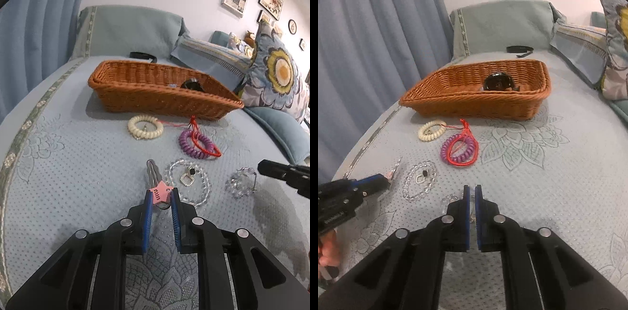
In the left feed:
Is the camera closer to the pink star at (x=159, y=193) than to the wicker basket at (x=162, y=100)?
yes
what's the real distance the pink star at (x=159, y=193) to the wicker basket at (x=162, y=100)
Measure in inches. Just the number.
6.1
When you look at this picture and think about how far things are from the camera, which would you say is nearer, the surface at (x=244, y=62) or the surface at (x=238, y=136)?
surface at (x=238, y=136)
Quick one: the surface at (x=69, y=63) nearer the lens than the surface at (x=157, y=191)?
no
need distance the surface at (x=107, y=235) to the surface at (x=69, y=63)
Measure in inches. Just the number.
36.5
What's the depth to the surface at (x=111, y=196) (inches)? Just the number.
5.4
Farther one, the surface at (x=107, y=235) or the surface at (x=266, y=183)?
surface at (x=266, y=183)
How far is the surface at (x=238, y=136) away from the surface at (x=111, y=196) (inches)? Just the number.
10.4
